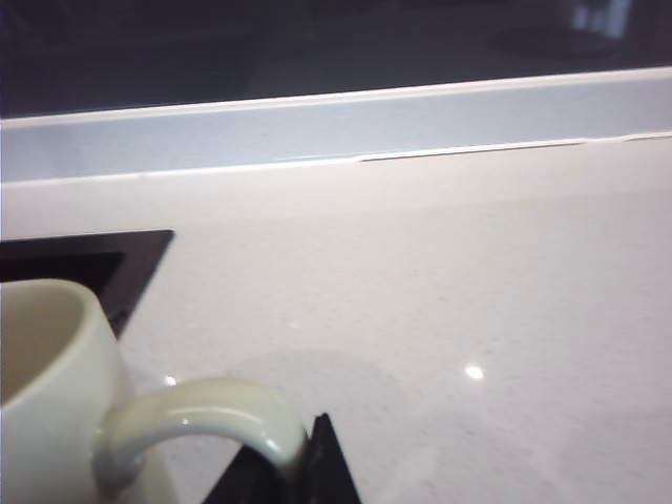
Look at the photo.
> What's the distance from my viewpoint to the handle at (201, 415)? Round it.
The estimated depth of the handle at (201, 415) from the camera is 0.08 m.
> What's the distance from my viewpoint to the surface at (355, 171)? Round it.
The estimated depth of the surface at (355, 171) from the camera is 0.41 m.
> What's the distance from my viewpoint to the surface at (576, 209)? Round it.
The estimated depth of the surface at (576, 209) from the camera is 0.33 m.
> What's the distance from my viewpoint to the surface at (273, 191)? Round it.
The estimated depth of the surface at (273, 191) from the camera is 0.40 m.
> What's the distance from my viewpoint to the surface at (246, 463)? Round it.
The estimated depth of the surface at (246, 463) from the camera is 0.08 m.
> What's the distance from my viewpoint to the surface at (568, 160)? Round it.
The estimated depth of the surface at (568, 160) from the camera is 0.39 m.
